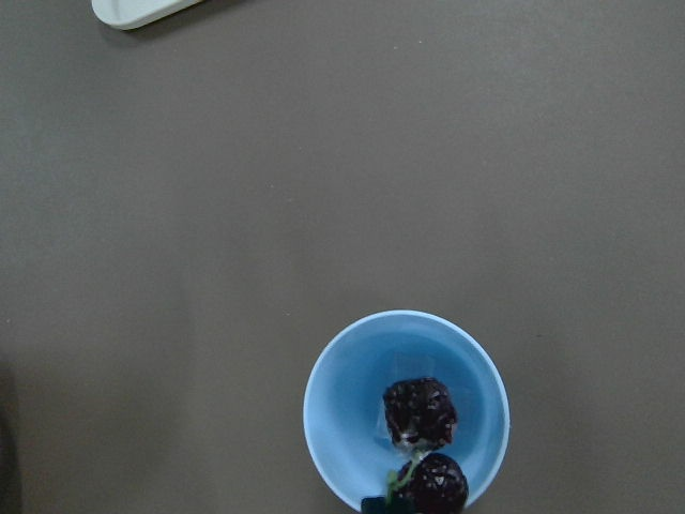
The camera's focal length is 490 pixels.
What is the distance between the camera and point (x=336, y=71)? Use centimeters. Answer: Roughly 32.2 cm
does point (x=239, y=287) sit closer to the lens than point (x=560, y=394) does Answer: No
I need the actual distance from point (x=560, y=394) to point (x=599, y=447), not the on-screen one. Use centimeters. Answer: Roughly 2.9 cm
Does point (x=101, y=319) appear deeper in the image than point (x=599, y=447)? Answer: Yes
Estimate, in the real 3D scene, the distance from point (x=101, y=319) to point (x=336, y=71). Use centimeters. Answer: Roughly 22.4 cm
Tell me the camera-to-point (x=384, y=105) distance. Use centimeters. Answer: Roughly 30.8 cm
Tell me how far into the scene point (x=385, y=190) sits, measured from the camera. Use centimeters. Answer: Roughly 29.5 cm
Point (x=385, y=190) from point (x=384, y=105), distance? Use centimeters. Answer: Roughly 5.6 cm
